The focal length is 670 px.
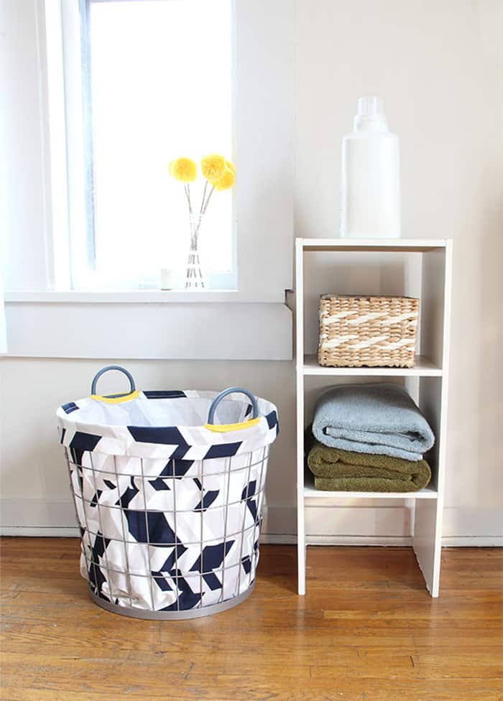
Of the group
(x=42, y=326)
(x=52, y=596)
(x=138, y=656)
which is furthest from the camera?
(x=42, y=326)

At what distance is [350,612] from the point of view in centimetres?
135

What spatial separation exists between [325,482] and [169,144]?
3.13 feet

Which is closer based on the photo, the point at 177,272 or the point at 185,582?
the point at 185,582

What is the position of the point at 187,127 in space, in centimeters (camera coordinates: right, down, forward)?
(-16, -58, 174)

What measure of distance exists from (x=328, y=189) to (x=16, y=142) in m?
0.76

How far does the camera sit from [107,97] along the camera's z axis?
1.74m

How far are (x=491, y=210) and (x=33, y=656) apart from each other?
1354mm

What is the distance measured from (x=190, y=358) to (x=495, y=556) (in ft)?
2.88

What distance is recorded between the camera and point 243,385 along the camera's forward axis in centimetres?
167

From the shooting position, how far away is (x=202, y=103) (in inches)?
68.1

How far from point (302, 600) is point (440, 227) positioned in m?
0.91

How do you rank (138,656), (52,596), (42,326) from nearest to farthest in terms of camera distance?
(138,656) < (52,596) < (42,326)

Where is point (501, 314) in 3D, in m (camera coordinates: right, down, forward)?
(0.60, -0.09, 1.62)

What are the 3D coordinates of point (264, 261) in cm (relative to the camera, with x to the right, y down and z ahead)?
(3, -21, 161)

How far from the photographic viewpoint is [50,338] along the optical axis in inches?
66.2

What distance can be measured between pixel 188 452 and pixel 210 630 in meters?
0.36

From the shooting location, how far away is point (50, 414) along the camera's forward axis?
1.73 metres

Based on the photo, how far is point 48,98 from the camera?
63.4 inches

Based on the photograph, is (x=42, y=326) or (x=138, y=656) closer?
(x=138, y=656)

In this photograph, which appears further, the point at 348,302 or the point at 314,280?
the point at 314,280

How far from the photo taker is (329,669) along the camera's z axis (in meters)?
1.16

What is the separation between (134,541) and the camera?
1284mm
